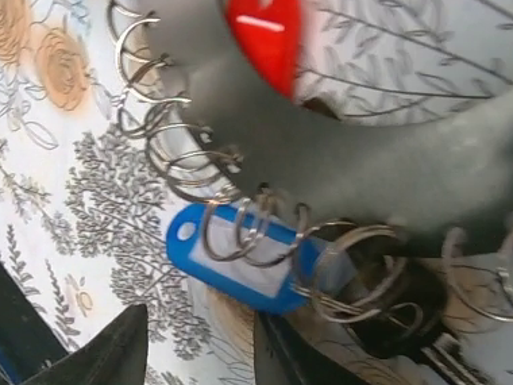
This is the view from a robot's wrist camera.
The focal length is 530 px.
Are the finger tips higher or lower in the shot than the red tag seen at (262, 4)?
The finger tips are lower in the shot.
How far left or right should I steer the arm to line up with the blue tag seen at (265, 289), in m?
0.017 m to the right or so.
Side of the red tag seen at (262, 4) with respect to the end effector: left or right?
I'm going with right.
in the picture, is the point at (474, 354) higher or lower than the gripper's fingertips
In the picture, the point at (474, 354) appears lower than the gripper's fingertips.
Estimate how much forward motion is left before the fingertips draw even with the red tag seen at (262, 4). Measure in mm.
Still 38 mm.
